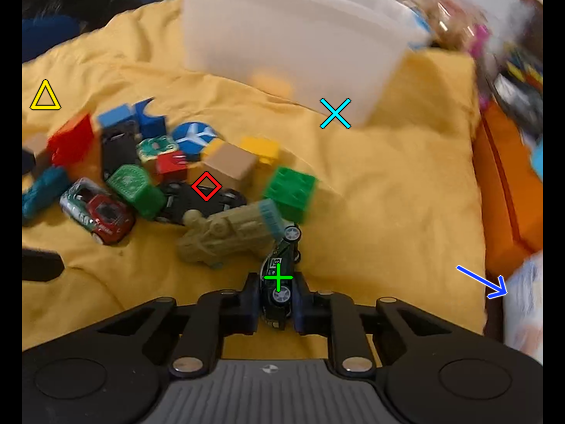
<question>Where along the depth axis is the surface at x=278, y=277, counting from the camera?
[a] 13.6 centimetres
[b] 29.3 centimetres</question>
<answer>a</answer>
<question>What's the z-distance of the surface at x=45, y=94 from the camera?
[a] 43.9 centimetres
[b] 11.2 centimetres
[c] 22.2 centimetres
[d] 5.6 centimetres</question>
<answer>c</answer>
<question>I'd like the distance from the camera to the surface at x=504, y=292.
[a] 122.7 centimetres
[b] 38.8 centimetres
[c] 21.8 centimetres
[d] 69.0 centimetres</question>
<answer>c</answer>
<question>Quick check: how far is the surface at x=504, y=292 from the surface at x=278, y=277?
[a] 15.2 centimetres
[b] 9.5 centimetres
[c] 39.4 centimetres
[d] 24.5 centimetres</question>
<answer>d</answer>
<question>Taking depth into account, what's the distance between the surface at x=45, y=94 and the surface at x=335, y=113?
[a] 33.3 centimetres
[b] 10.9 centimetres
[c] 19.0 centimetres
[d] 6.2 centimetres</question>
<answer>a</answer>
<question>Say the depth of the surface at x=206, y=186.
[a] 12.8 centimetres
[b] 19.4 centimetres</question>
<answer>b</answer>
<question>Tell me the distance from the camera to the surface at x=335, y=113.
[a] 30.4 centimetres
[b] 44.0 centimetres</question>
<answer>a</answer>
